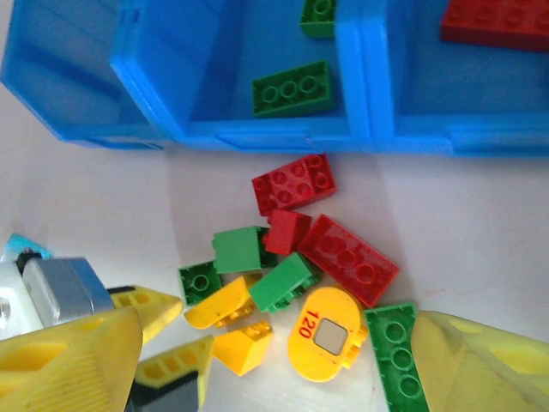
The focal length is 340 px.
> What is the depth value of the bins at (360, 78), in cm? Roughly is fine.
17 centimetres.
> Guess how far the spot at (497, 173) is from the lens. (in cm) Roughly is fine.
21 centimetres.
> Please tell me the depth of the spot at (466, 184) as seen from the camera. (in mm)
221 millimetres.
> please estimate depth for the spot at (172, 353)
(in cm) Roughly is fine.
20 centimetres.
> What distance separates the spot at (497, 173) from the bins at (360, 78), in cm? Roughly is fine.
12 centimetres.
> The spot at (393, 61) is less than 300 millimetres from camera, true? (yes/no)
Yes.
